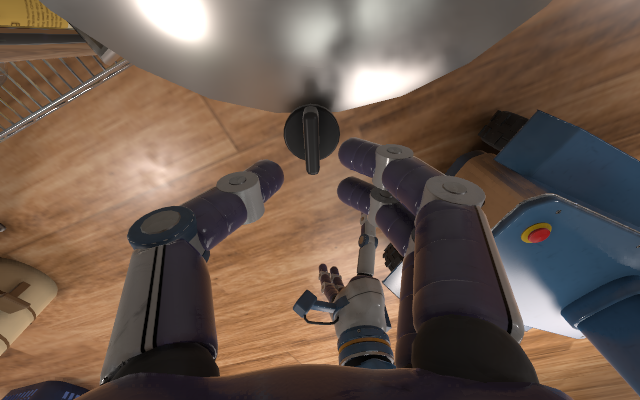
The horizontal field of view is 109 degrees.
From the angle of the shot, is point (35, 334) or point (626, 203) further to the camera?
point (35, 334)

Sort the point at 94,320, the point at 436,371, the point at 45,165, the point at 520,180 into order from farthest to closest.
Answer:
the point at 94,320 → the point at 45,165 → the point at 520,180 → the point at 436,371

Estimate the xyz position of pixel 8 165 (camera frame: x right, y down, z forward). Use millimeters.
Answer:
(-798, -88, 591)

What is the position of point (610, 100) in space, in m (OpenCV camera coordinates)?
(0.682, -0.234, 0.542)

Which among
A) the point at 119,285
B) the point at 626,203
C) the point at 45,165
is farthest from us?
the point at 119,285

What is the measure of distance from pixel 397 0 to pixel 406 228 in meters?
0.114

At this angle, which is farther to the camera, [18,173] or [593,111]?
[18,173]

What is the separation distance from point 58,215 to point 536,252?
1.218m

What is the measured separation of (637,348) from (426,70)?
71.0 cm

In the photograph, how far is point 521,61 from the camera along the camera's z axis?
49.0cm

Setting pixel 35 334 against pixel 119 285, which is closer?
pixel 119 285

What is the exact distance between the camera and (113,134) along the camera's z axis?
1.815 ft

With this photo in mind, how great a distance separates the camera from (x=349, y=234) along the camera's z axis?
2.511ft

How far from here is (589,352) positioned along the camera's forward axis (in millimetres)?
1381

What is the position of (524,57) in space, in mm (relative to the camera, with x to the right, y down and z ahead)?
(431, -300, 486)

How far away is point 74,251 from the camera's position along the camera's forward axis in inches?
30.44

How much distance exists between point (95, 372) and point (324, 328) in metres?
1.394

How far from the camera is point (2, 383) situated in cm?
139.0

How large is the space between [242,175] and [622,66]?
0.845 metres

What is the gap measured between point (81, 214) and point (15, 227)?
229 mm

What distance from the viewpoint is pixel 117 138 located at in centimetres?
55.9

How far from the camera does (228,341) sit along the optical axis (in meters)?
1.168

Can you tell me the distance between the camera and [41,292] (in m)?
0.813
